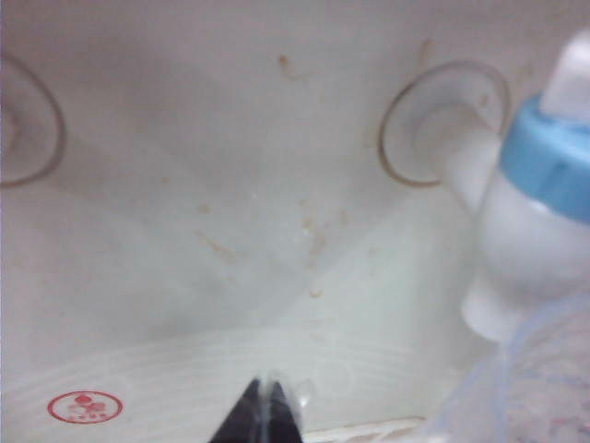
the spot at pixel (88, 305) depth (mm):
119
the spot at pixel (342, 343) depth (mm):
156
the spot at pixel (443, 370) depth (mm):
182
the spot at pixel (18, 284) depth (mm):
110
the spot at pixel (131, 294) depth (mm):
120
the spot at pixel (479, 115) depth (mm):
97
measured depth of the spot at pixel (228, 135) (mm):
94
